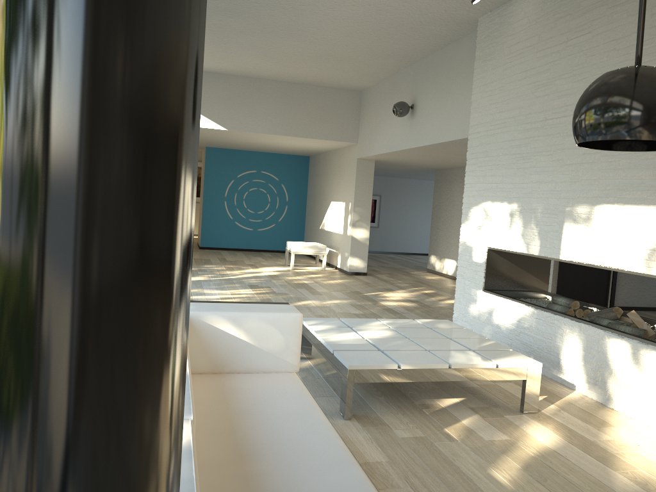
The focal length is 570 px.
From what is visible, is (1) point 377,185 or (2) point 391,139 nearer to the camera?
(2) point 391,139

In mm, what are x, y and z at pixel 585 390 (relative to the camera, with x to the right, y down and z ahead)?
(1741, 1025, 3836)

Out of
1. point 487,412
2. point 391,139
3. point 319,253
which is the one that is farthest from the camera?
point 319,253

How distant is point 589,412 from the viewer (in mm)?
3494

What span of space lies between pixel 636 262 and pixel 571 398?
38.9 inches

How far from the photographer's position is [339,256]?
33.2 feet

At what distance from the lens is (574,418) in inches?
133

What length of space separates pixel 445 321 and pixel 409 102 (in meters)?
3.78

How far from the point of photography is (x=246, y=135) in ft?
30.8

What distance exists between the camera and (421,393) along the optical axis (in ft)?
12.0

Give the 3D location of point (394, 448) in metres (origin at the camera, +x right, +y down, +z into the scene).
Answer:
(0.32, 1.02, 2.78)

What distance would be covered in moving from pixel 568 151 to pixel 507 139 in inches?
32.2

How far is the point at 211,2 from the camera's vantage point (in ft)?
18.3

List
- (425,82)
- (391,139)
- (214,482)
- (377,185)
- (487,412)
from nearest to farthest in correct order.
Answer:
(214,482) < (487,412) < (425,82) < (391,139) < (377,185)

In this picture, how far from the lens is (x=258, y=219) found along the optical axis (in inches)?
493

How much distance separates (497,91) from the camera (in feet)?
16.7

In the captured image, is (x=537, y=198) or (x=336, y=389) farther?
(x=537, y=198)

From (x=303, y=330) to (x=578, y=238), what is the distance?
6.71ft

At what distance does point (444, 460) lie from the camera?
8.80 feet

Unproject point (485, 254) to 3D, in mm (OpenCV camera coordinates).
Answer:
(1425, 139, 5149)

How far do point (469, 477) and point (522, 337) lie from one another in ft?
7.34

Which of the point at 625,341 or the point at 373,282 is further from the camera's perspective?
the point at 373,282

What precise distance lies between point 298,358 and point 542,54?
10.8ft
